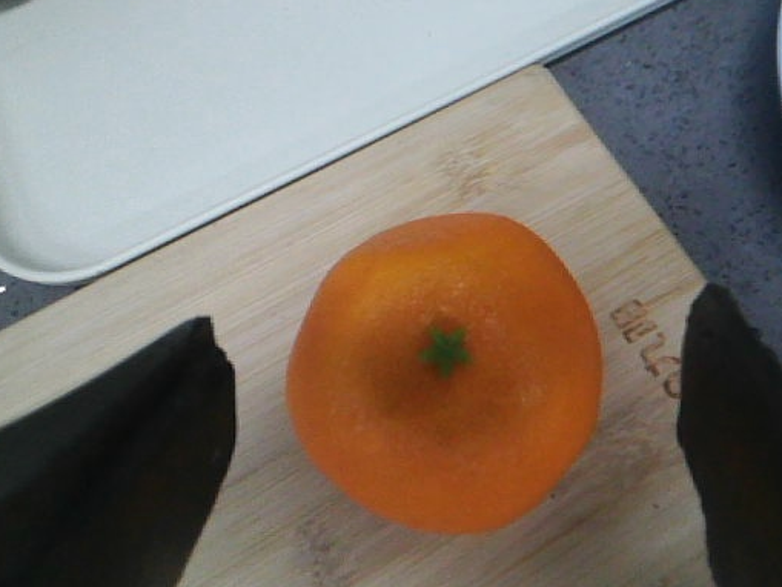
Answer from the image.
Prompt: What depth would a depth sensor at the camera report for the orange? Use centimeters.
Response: Approximately 15.8 cm.

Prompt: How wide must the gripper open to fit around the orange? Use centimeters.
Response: Approximately 7.1 cm.

